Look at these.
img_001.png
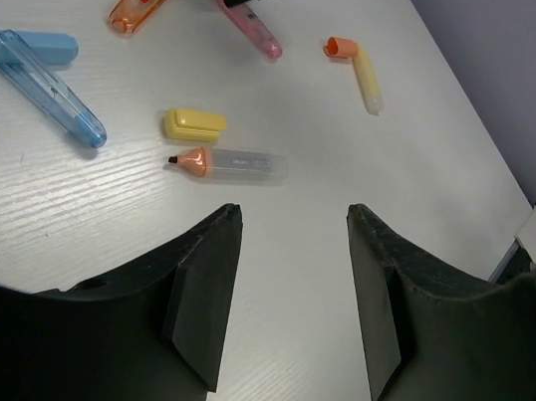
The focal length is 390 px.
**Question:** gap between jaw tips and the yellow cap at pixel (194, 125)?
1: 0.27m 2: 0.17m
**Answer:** 2

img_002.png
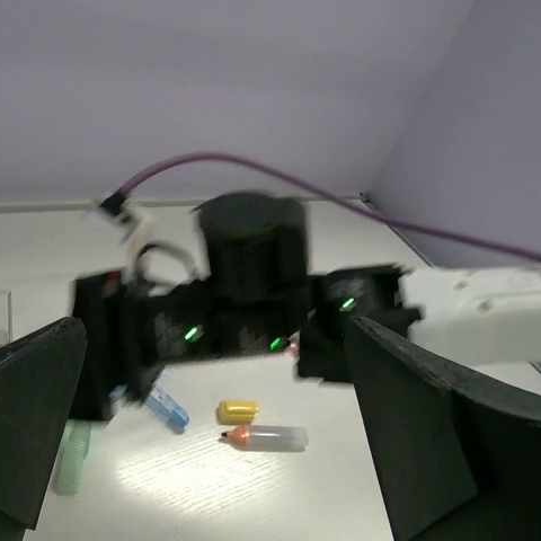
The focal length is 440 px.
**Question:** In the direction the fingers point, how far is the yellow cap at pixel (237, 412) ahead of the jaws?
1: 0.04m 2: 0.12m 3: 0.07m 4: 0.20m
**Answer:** 2

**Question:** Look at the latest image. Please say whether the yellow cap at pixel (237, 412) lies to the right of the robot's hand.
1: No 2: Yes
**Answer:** 2

